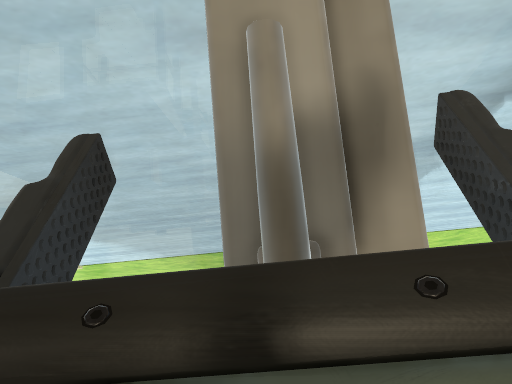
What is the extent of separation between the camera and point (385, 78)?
0.832ft

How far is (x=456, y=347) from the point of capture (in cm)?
6.1

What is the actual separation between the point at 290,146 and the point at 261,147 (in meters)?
0.011

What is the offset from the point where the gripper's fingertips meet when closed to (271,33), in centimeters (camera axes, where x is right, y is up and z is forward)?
(0.2, 4.5, 2.7)

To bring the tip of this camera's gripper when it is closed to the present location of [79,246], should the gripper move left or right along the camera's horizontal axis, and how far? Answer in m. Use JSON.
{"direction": "left", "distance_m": 0.055}

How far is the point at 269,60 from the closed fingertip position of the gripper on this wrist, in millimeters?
40

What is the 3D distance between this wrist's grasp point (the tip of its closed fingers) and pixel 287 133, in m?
0.019

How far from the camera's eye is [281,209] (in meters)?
0.171

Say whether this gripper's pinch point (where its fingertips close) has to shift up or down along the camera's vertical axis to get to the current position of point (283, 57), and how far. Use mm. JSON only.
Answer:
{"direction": "up", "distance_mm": 35}

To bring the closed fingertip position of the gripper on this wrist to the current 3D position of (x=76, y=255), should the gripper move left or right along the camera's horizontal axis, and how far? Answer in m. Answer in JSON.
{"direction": "left", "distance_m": 0.054}

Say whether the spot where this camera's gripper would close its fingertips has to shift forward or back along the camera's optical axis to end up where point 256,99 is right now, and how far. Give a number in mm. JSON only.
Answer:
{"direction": "forward", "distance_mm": 22}

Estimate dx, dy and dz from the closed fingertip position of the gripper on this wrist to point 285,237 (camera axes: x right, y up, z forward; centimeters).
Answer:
(0.6, -3.4, 0.6)

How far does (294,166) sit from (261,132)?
0.018 metres

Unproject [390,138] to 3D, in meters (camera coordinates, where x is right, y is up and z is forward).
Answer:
(0.069, 0.028, 0.247)

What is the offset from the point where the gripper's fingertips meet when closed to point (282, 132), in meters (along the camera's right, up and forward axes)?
(0.006, 0.004, 0.016)

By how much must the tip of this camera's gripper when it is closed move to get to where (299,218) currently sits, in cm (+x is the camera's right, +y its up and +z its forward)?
(1.2, -2.7, 1.0)

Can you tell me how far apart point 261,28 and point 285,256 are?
0.090 metres

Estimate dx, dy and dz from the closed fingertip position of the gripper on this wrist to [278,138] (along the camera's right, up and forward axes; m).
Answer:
(0.004, 0.002, 0.015)

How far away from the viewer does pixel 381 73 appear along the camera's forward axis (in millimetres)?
254

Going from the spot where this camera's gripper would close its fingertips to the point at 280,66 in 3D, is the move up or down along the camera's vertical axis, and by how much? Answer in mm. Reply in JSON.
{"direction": "up", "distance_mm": 31}
